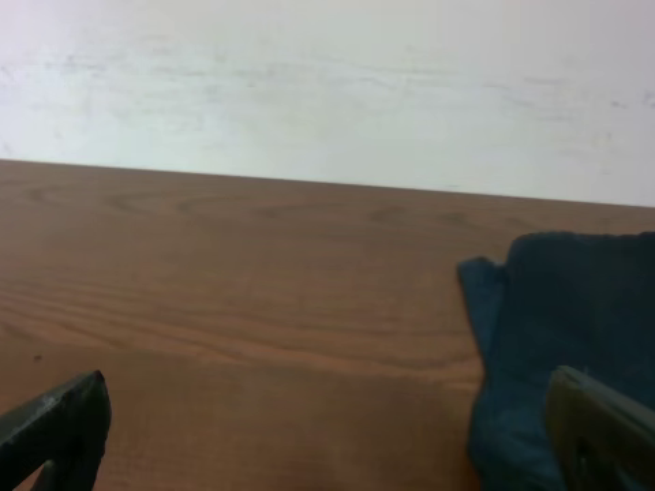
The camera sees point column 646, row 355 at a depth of 31.7 cm.
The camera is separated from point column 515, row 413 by 27.7 cm.
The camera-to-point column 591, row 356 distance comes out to 31.9 cm.
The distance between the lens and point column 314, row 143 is 58.7 cm.
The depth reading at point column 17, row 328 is 34.9 cm.
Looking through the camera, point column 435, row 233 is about 50.7 cm away.
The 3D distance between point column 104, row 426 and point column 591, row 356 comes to 33.0 cm.
